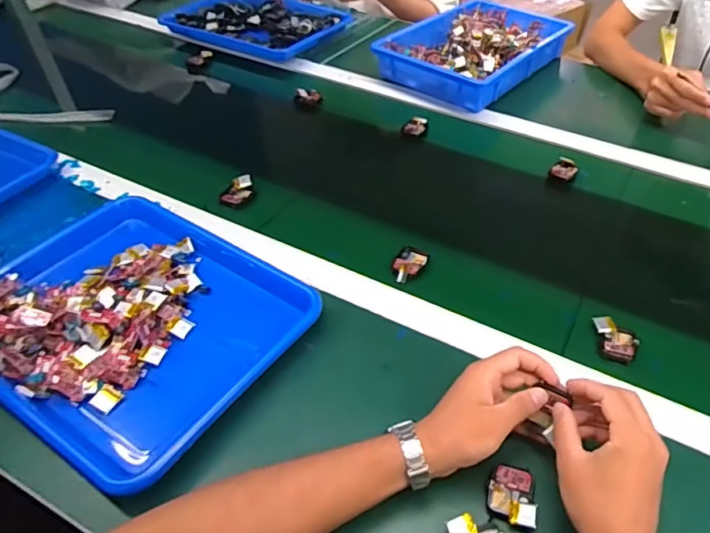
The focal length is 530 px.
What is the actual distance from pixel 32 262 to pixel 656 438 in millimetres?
657

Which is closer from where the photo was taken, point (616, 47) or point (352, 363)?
point (352, 363)

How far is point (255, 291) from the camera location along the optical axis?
62.7 centimetres

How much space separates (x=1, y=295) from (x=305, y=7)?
2.814ft

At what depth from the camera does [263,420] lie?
0.50m

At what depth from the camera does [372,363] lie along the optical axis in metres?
0.53

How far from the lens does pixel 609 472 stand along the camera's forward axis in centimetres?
35.3

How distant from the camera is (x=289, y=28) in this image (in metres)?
1.02

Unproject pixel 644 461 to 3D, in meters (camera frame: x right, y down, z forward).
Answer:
(0.204, 0.138, 0.345)

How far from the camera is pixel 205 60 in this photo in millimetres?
1034

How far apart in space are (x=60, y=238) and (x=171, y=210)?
0.398ft

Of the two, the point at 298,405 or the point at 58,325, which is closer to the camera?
the point at 298,405

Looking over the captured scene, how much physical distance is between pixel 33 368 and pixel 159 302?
0.12 meters

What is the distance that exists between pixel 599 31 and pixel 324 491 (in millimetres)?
965

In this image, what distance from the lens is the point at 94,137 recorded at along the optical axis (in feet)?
4.97

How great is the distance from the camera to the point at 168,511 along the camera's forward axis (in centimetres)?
40.0

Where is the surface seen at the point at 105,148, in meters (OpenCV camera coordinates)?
(-0.656, -0.321, 1.552)

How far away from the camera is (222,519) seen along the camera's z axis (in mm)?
391

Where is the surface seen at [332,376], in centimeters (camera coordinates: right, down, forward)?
(-1.7, 10.7, 52.4)

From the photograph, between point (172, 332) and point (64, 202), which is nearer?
point (172, 332)

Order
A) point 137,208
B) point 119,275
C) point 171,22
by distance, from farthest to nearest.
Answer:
point 171,22
point 137,208
point 119,275

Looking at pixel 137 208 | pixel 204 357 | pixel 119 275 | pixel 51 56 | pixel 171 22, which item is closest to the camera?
pixel 204 357

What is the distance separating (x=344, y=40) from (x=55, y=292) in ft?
2.41
